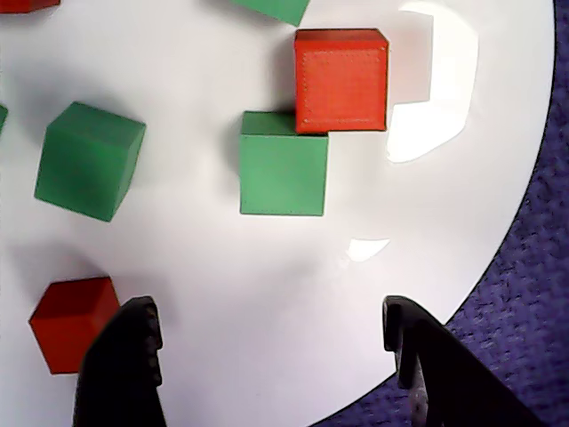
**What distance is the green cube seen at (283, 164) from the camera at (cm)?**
11.7 cm.

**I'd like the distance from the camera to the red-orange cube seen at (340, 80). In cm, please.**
11.0 cm.

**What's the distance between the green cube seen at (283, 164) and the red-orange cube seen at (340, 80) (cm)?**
2.4 cm.

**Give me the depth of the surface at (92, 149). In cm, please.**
10.5 cm.

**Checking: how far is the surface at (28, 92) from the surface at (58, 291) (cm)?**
6.3 cm.

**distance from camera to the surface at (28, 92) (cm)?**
11.7 cm.

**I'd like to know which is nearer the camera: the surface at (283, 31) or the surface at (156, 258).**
The surface at (283, 31).

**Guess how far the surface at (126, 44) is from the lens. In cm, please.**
11.7 cm.

